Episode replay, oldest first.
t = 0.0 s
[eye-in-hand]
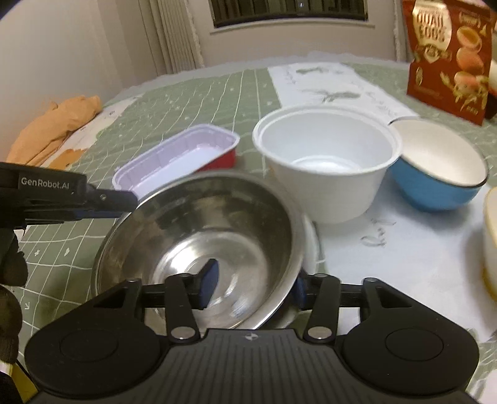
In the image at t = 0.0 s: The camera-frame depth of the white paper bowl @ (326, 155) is 11 inches.
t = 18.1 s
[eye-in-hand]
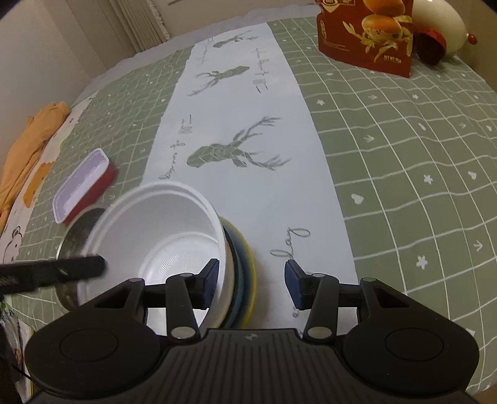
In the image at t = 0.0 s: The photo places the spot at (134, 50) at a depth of 56 inches.
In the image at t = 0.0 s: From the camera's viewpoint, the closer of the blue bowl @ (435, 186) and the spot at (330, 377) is the spot at (330, 377).
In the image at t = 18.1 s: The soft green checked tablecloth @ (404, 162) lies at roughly 10 inches from the camera.
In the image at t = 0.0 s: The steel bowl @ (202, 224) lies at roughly 7 inches from the camera.
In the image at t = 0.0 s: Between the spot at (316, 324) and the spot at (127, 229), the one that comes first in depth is the spot at (316, 324).
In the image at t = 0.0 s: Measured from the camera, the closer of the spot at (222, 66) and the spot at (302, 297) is the spot at (302, 297).
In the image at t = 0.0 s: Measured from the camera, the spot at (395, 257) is 7 inches away.
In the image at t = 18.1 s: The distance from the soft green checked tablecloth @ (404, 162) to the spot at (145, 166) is 17 inches.
